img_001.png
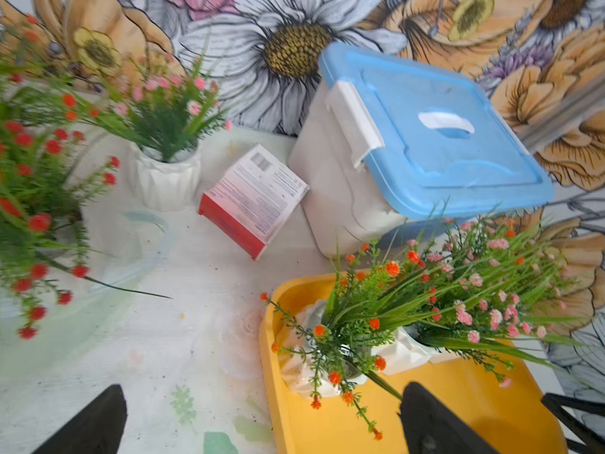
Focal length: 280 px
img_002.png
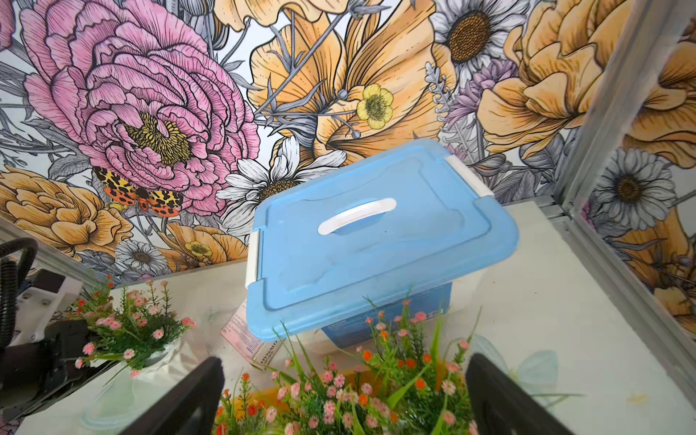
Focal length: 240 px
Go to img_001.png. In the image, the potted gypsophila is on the right.
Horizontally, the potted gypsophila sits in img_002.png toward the left.
